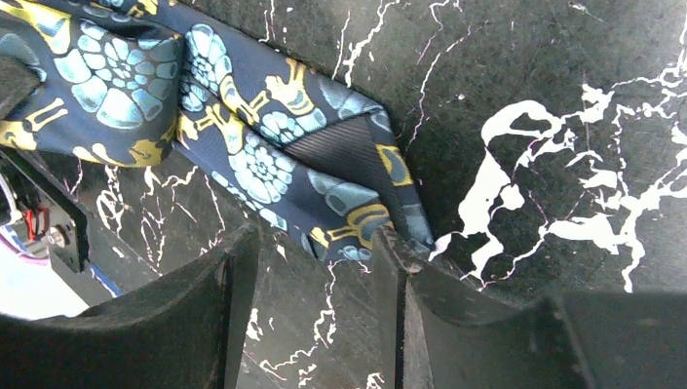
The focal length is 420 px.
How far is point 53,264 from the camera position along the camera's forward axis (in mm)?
392

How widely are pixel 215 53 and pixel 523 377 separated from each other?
16.2cm

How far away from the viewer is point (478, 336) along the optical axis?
46 mm

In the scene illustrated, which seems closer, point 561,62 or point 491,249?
point 561,62

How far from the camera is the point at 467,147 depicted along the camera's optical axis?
5.41 inches

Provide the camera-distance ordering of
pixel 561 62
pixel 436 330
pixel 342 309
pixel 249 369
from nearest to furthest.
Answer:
pixel 436 330
pixel 561 62
pixel 342 309
pixel 249 369

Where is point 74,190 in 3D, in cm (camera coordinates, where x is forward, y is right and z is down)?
(30.5, -19.8, -0.3)

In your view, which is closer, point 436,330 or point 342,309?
point 436,330

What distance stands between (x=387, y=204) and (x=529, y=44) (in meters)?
0.068

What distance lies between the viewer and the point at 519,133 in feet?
0.416

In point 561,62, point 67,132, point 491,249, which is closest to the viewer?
point 561,62

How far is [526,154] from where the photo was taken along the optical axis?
0.421 feet

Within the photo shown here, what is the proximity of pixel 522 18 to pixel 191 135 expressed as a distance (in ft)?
0.461

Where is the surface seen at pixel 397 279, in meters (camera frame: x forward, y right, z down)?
(0.096, 0.012, 0.019)

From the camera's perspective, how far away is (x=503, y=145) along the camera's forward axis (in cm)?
13.1

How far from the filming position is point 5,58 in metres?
0.152

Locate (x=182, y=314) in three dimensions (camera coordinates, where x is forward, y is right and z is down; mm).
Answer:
(74, -28, 21)

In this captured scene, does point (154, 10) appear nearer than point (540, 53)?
No

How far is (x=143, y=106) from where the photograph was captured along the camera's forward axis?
16.8 cm

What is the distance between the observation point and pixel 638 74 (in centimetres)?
10.6

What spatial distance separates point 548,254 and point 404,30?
0.280 ft

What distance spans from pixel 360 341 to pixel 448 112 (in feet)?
0.395

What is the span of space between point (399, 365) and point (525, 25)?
0.094 meters
